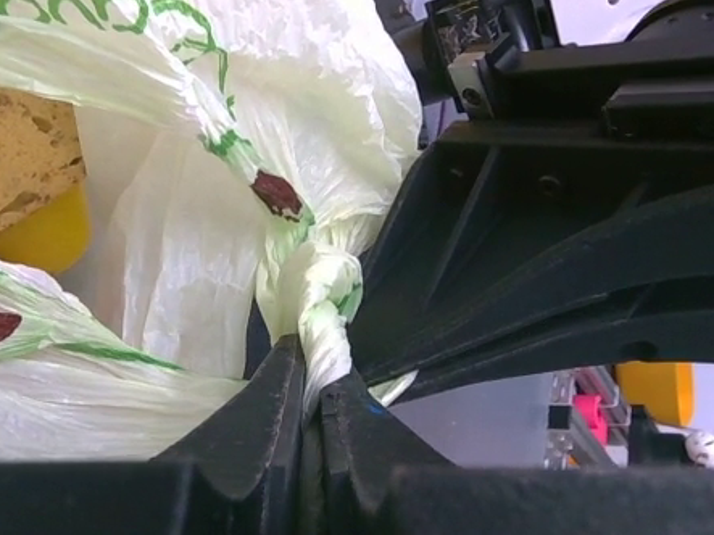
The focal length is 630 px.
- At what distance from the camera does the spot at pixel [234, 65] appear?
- It's about 13.0 cm away.
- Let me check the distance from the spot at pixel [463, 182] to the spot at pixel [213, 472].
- Looks like 13.0 cm.
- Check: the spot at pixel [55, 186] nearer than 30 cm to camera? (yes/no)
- Yes.
